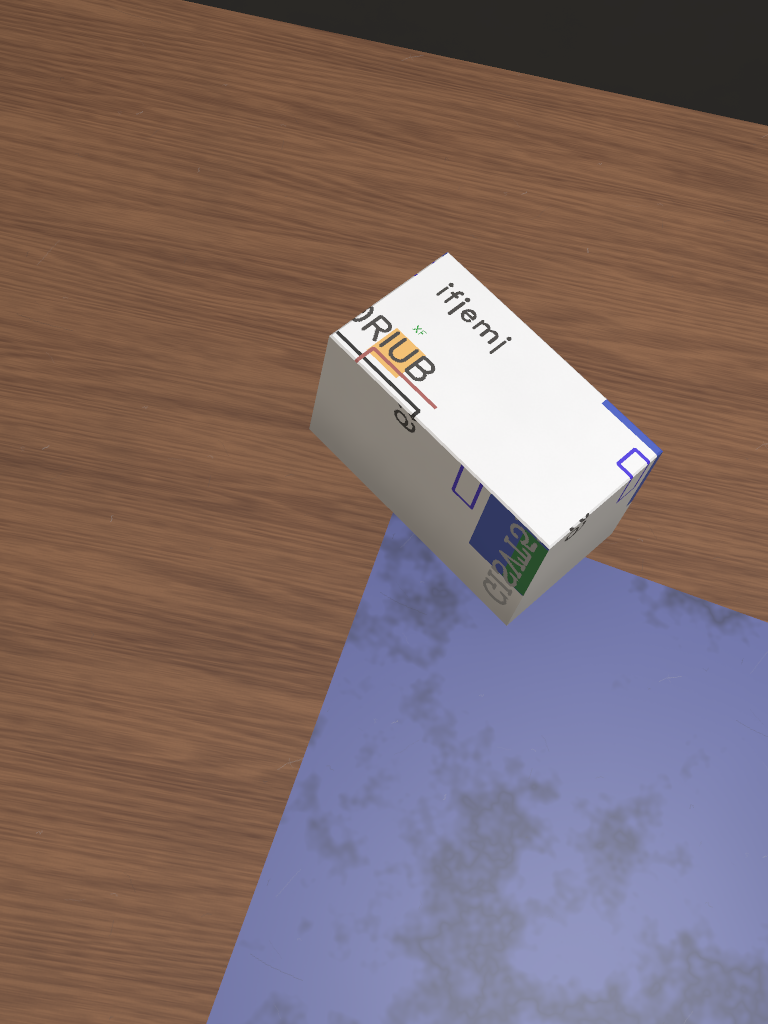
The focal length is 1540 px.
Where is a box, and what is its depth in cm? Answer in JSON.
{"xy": [478, 435], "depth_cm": 59.5}
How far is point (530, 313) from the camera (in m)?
0.719
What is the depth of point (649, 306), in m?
0.731
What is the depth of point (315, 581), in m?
0.638
